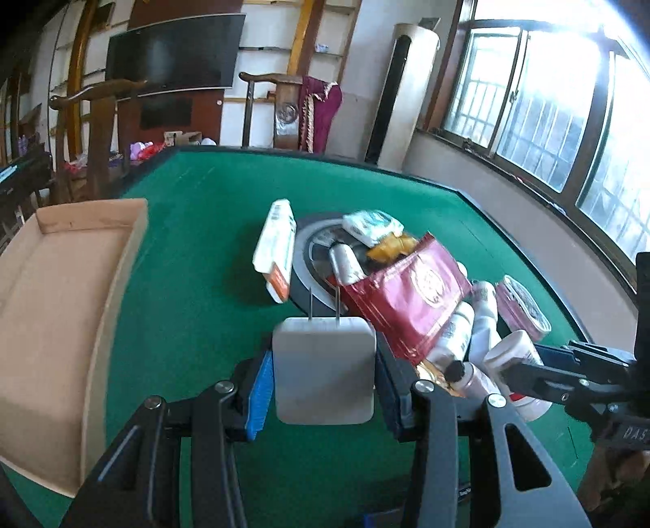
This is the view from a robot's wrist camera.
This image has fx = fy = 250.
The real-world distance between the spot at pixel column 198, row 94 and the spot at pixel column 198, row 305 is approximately 2.172 m.
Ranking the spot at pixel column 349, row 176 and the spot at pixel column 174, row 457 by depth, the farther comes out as the spot at pixel column 349, row 176.
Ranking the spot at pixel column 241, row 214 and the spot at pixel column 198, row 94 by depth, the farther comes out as the spot at pixel column 198, row 94.
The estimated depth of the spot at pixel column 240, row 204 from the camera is 0.325 m.
